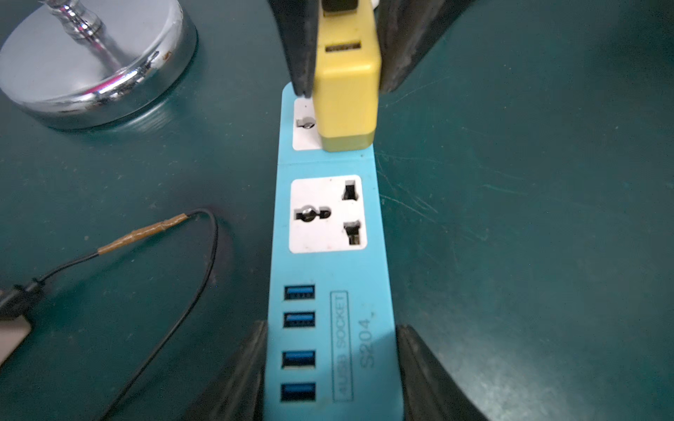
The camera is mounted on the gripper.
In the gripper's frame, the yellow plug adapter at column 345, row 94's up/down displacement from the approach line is 0.084 m up.
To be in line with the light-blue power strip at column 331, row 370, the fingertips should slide 0.001 m left.
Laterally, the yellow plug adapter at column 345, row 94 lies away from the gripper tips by 0.004 m right.
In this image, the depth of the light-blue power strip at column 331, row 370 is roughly 0.074 m.
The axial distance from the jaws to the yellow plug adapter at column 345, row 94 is 0.028 m.
